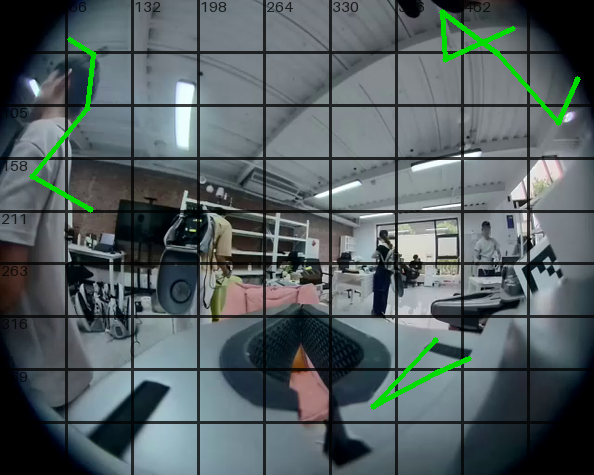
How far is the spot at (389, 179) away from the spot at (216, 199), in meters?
4.10
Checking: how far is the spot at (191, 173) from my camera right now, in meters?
2.43
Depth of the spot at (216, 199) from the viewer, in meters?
2.87
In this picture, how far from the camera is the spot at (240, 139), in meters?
1.98
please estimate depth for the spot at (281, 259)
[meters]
3.54
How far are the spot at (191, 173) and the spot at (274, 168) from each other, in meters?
1.83
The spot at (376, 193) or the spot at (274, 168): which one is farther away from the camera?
spot at (376, 193)
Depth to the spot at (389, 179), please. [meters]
2.95
